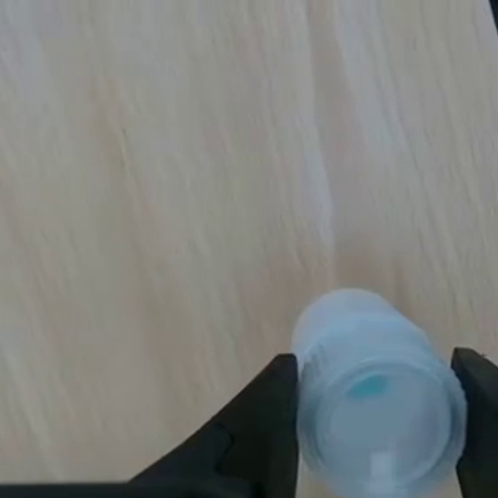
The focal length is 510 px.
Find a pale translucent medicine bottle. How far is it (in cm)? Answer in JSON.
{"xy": [379, 400], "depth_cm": 9.2}
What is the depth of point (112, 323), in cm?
16.2
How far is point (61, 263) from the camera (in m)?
0.161
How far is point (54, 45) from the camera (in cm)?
15.9
